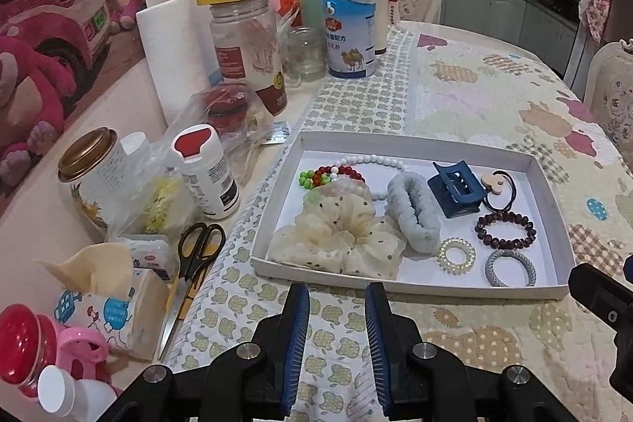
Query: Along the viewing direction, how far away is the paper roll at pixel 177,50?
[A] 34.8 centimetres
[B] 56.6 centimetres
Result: A
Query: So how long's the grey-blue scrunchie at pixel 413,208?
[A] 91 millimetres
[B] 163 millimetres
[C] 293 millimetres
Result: A
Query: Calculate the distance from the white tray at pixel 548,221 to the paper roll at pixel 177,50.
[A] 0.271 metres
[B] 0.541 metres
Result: B
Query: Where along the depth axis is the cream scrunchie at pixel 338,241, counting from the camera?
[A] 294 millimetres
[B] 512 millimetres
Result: A
